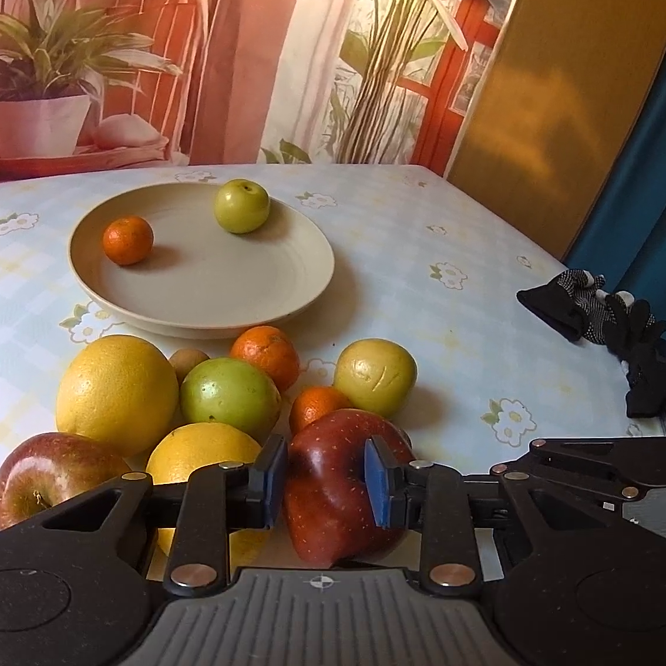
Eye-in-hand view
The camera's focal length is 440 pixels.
> In the wrist camera image, does the red apple seen at (49,468) need to be moved right or left to be at the green apple seen at (241,203)? Return JSON.
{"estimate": "right"}
> Work out the camera-relative left/right, up/down and forward/back move that takes the green apple seen at (241,203) to the spot where the plate seen at (205,282) is. [cm] Use signs: + is right and down and forward. Return JSON.
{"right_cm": -1.9, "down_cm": 7.0, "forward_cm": -3.3}
> Tell me: is the red apple seen at (49,468) closer to or farther from the camera than the small orange seen at (127,237)? Return JSON.
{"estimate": "closer"}
> To get the small orange seen at (127,237) to the red apple seen at (49,468), which way does it have to go in the frame: down or up? Return JSON.
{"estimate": "down"}
> From the camera's view, to reach the small orange seen at (127,237), which way must the green apple seen at (241,203) travel horizontally? Return JSON.
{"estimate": "left"}
> Is a gripper opening of 9 cm too small to fit around the green apple seen at (241,203)? Return JSON.
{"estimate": false}
